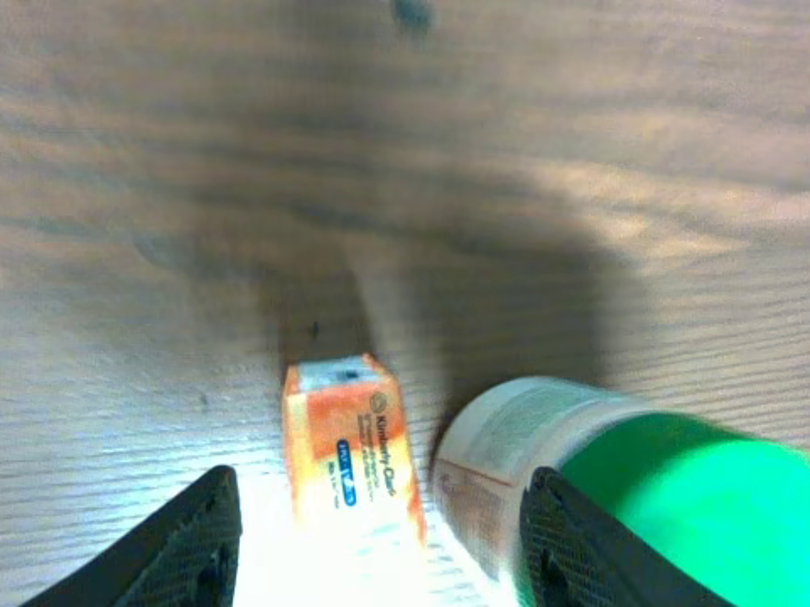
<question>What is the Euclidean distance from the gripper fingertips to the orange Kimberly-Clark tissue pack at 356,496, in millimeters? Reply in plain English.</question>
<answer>The orange Kimberly-Clark tissue pack at 356,496 sits 24 mm from the gripper's fingertips.</answer>
